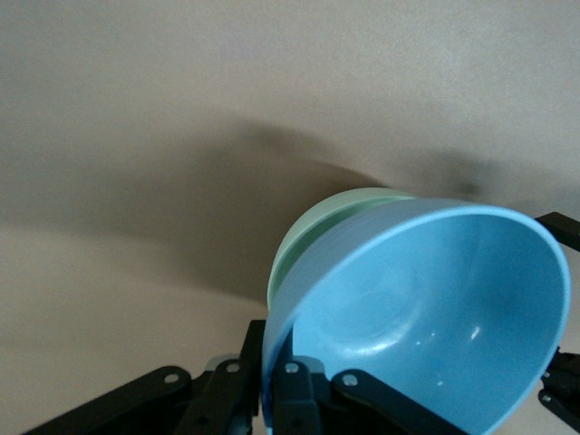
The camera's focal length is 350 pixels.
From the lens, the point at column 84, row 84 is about 19.9 centimetres away.
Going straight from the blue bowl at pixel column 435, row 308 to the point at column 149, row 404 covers 15.5 centimetres.
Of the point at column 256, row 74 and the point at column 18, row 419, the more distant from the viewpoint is the point at column 18, row 419.
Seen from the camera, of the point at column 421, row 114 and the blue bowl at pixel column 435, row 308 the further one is the point at column 421, row 114.
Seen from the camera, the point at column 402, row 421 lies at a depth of 9.2 centimetres.
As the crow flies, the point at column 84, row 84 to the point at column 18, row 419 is 31.8 centimetres.
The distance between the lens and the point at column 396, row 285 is 19.4 centimetres.
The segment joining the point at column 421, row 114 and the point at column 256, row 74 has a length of 11.0 centimetres.
